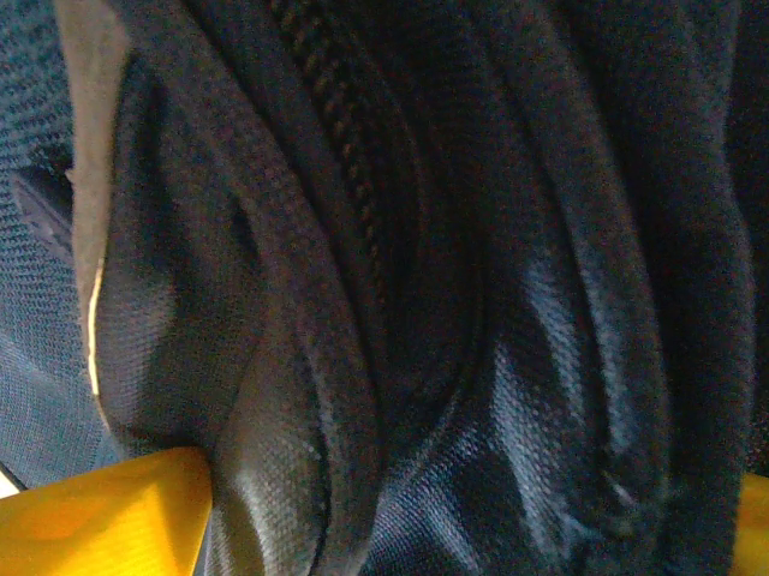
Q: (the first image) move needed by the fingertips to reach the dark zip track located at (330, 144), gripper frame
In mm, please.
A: Left: 10 millimeters, then up: 61 millimeters, then forward: 3 millimeters
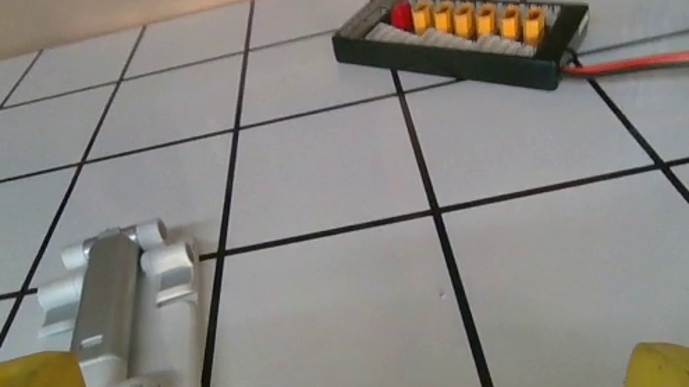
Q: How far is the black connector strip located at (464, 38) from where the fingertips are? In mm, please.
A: About 273 millimeters
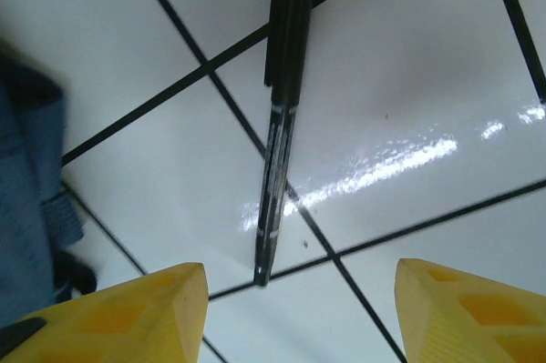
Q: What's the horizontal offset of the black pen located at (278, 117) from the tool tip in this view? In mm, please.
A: Left: 7 millimeters
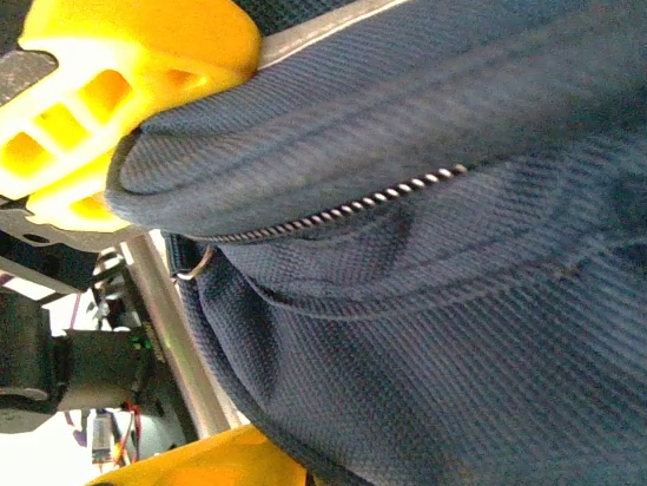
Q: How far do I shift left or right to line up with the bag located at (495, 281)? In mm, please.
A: Right: 15 millimeters
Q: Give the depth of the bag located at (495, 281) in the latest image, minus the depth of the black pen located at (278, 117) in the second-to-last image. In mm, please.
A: -69 millimeters
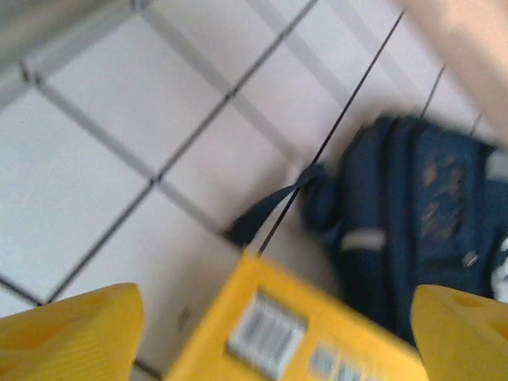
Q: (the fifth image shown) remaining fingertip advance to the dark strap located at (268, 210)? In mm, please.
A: About 162 millimeters
